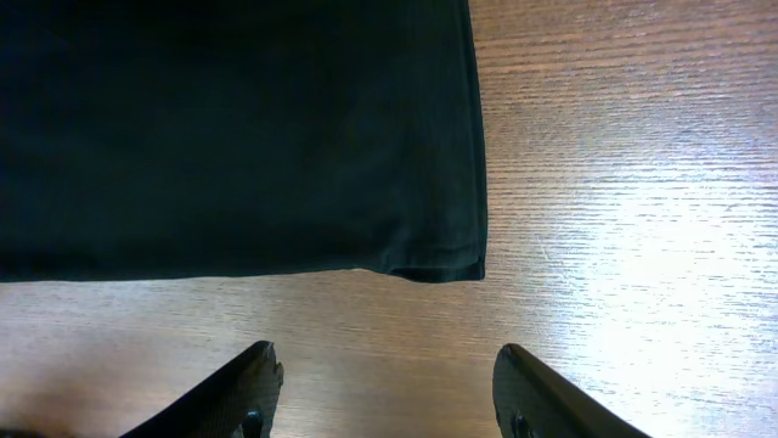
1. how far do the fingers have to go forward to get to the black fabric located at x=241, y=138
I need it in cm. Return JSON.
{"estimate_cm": 11.0}
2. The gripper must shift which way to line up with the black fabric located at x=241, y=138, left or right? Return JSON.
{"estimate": "left"}
